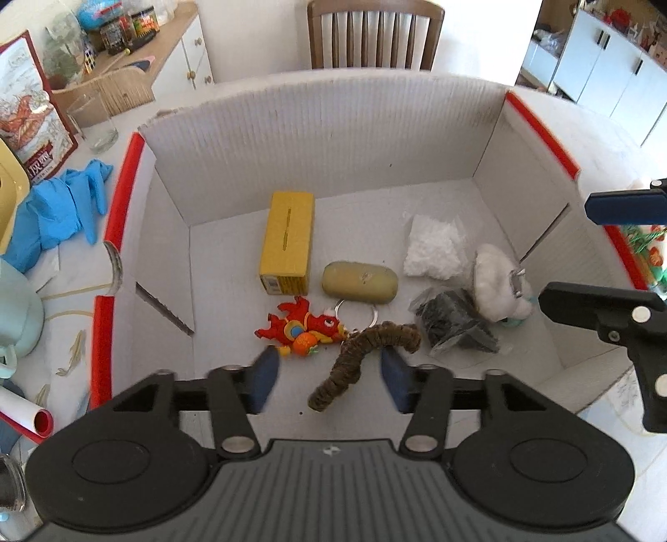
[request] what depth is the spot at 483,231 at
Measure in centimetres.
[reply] 25.2 centimetres.
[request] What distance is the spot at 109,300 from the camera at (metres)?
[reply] 0.109 metres.
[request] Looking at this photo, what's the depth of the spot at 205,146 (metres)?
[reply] 0.189 metres.
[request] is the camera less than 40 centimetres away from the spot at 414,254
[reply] Yes.
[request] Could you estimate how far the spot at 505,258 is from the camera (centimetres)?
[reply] 18.3 centimetres.
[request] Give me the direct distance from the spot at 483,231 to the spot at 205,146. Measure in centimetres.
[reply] 23.7 centimetres.
